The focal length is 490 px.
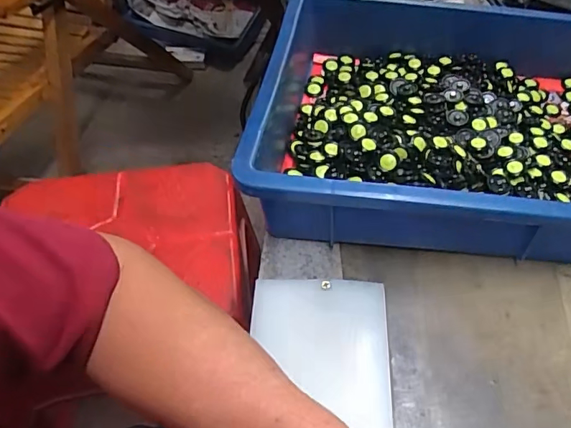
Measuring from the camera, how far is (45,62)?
1057mm

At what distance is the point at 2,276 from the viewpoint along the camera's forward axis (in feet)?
0.819

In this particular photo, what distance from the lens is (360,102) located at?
17.99 inches

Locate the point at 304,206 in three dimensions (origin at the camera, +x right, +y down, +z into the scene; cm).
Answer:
(1.6, -0.5, 33.8)

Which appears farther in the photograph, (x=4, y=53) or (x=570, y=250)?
(x=4, y=53)

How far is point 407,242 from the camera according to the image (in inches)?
14.53

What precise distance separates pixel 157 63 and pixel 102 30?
0.294 metres

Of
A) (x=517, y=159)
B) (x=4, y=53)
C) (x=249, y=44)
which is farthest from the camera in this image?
(x=249, y=44)

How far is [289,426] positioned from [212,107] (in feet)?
4.453

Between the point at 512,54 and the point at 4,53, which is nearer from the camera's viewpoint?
the point at 512,54

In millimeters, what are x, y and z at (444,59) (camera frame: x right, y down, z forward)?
(168, -161, 488)

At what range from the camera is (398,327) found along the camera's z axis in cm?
33.5

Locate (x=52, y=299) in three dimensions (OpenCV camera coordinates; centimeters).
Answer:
(-11.1, 4.2, 26.6)

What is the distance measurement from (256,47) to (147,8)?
0.366 m

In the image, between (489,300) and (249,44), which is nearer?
(489,300)

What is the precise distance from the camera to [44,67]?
1.061 meters

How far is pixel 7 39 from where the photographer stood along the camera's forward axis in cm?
114.5

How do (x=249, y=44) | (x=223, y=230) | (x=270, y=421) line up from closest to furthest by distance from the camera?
1. (x=270, y=421)
2. (x=223, y=230)
3. (x=249, y=44)

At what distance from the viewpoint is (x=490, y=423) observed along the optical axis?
11.34 inches

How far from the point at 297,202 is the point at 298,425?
0.148m

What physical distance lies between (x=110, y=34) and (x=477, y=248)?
107.9 cm

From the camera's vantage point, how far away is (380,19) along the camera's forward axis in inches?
20.02

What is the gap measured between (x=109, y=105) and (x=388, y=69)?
3.965 feet
